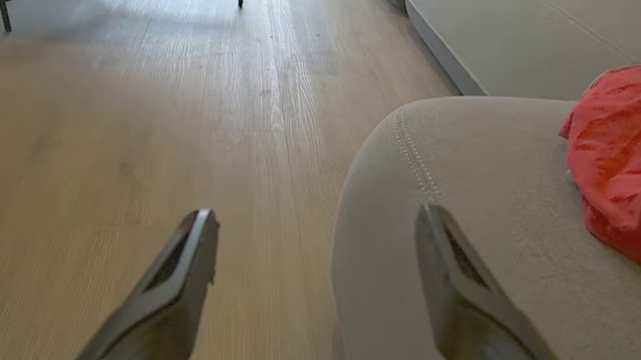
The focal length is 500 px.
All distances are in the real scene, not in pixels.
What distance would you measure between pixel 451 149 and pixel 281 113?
0.748 meters

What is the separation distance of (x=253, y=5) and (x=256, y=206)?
40.82 inches

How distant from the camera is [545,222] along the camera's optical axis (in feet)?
1.114

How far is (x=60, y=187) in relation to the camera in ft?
2.787

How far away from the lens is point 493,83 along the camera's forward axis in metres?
1.045

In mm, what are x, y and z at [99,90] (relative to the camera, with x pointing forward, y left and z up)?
(1112, 501, 203)

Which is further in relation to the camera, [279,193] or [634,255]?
[279,193]

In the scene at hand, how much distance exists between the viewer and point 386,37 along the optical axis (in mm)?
1590

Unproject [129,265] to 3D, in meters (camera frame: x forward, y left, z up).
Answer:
(0.735, 0.278, -0.125)

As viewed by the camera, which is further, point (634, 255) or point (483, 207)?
point (483, 207)

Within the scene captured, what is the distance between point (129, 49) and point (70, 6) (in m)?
0.373

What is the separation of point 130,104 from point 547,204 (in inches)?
37.45

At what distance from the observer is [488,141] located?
0.421 metres

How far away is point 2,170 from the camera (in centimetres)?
86.4

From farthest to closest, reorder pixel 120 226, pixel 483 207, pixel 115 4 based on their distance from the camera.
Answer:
pixel 115 4 → pixel 120 226 → pixel 483 207

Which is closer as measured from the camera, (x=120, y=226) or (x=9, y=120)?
(x=120, y=226)

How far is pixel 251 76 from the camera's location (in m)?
1.251

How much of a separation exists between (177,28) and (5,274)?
37.02 inches

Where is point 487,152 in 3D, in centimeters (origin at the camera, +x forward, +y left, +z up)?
(40.9, -13.5, 2.2)

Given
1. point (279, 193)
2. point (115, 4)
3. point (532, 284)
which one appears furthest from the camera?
point (115, 4)

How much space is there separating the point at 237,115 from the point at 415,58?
0.636 meters

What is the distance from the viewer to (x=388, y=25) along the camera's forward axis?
1672 millimetres

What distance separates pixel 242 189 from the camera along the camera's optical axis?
2.971ft
